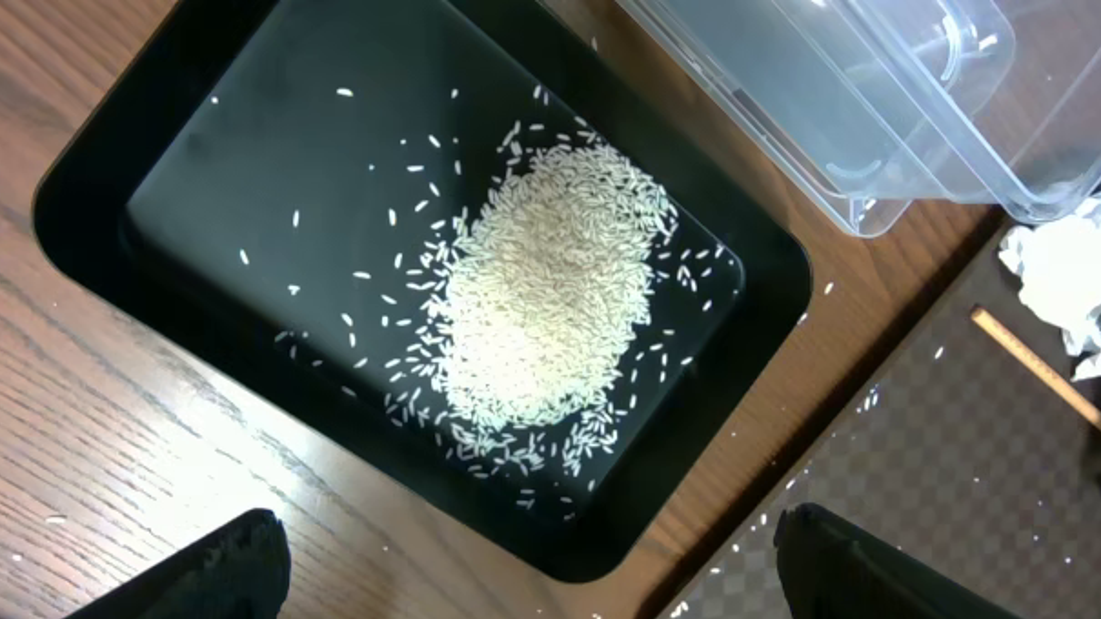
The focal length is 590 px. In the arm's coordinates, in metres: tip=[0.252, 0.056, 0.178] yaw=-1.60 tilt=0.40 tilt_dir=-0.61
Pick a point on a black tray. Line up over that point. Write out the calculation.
Black tray: at (222, 142)
Where the gripper would land: (434, 353)
Error right in the image: about -0.088 m
Error up in the image: about 0.091 m
Image right, in the arm's axes = (cos(yaw), sin(yaw)) = (cos(-1.60), sin(-1.60)) = (-0.029, -1.000)
Image up, in the arm's axes = (-sin(yaw), cos(yaw)) = (1.000, -0.029)
Move = error right * image right + error up * image up = -0.088 * (-0.029, -1.000) + 0.091 * (1.000, -0.029) = (0.094, 0.085) m
Target = tip + move = (0.252, 0.056) + (0.094, 0.085) = (0.346, 0.141) m
Length of the move = sqrt(0.094^2 + 0.085^2) = 0.127 m
Lined up already (within 0.02 m)? 0.127 >= 0.02, so no
